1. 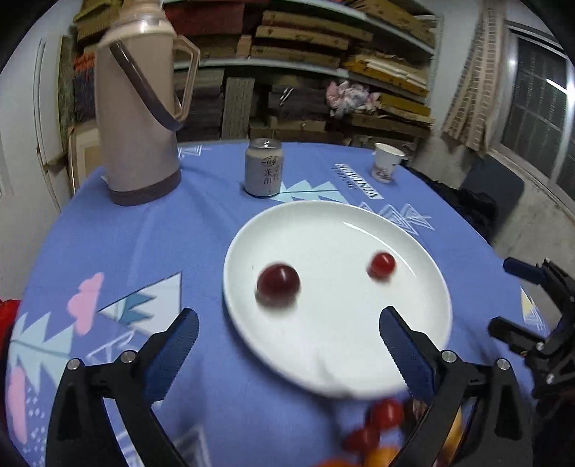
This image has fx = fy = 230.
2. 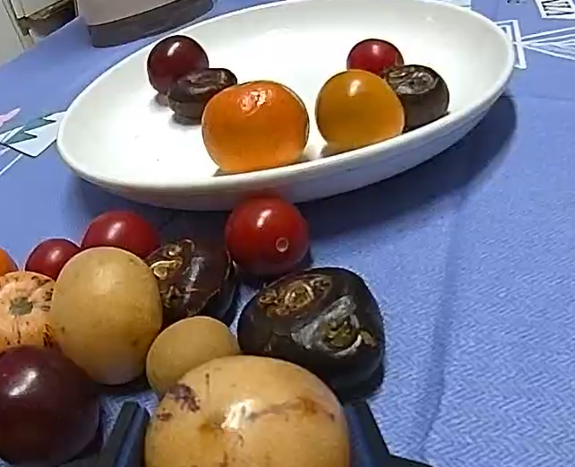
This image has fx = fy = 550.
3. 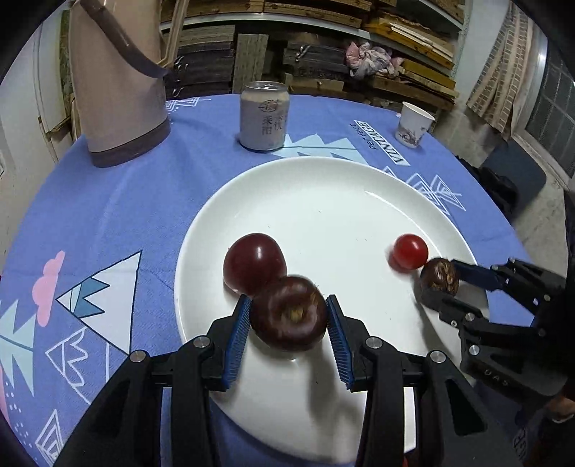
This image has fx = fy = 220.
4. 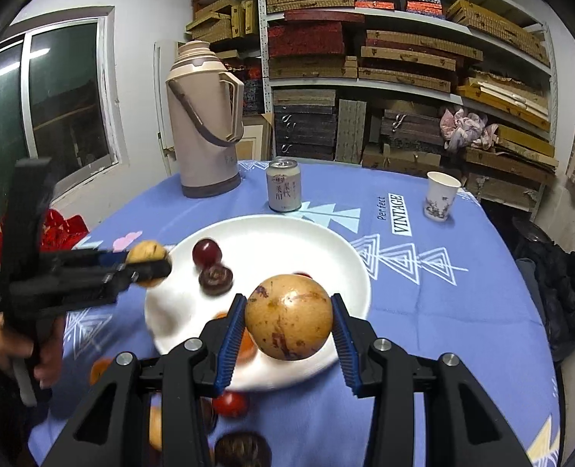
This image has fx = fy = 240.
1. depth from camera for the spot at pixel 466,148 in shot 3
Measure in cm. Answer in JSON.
{"answer_cm": 107.7}
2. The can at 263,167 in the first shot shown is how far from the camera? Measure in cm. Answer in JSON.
{"answer_cm": 34.3}
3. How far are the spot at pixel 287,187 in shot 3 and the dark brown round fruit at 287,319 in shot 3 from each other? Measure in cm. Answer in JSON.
{"answer_cm": 13.5}
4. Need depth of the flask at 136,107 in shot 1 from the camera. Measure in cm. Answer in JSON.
{"answer_cm": 23.9}
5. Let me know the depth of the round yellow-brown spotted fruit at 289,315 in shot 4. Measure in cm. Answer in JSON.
{"answer_cm": 9.3}
